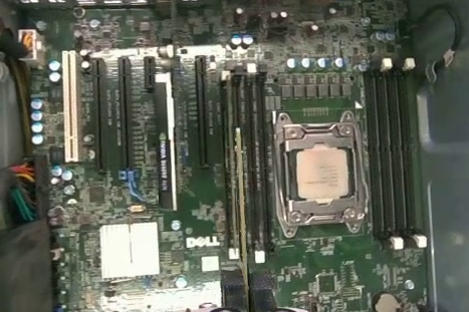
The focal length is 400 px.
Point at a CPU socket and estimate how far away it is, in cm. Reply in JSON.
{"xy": [319, 176], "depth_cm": 32.7}
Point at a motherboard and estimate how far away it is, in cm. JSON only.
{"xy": [217, 153], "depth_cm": 32.7}
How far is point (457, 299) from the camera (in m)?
0.309
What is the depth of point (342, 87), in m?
0.334
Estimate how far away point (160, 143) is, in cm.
25.7
